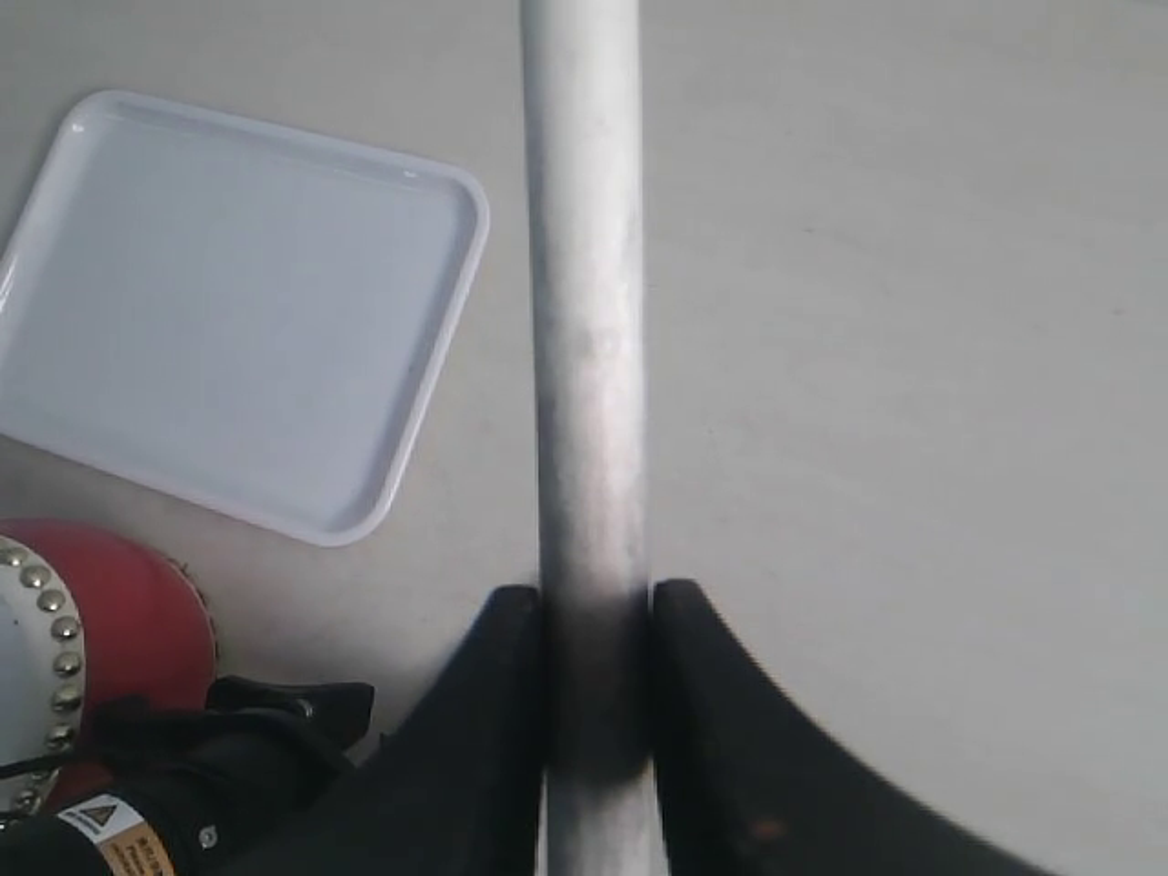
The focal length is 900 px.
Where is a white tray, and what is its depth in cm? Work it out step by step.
Location: (232, 292)
Edge pixels: (158, 489), (286, 128)
Size in the image = sqrt((286 - 158)^2 + (489 - 128)^2) = 383 px
Physical size ≈ 20.0 cm
Distance = focal length * physical size / size in the image = 900 * 20.0 / 383 = 47.0 cm
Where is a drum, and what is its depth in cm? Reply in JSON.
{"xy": [103, 625], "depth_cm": 36.6}
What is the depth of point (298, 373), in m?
0.453
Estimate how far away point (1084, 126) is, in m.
0.403
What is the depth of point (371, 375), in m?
0.445
